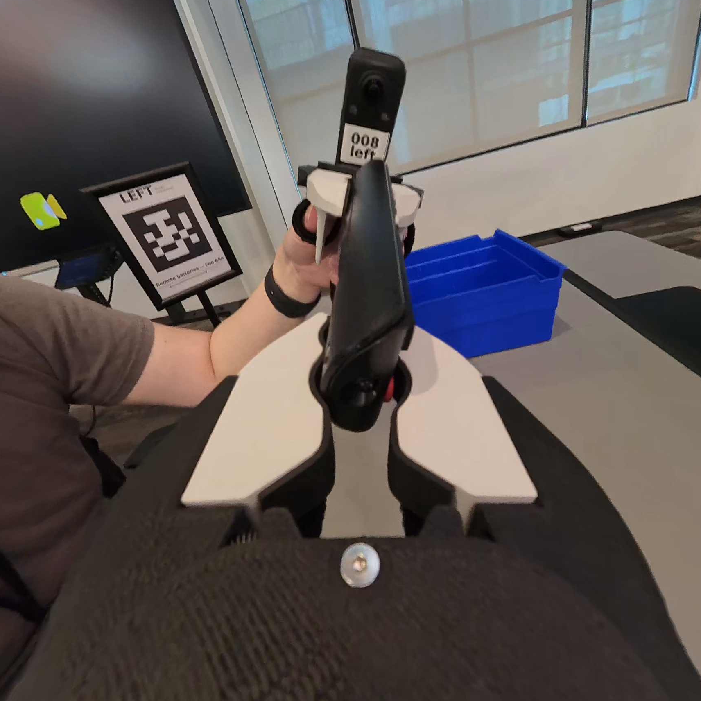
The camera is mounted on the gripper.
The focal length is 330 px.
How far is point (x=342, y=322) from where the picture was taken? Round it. 9 cm
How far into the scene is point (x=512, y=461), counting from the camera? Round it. 7 cm
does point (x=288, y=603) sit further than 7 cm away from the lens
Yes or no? no
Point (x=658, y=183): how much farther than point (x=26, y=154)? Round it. 109 cm
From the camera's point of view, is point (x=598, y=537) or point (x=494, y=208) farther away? point (x=494, y=208)
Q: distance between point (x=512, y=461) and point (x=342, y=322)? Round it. 5 cm
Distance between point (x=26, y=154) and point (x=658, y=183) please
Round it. 391 cm
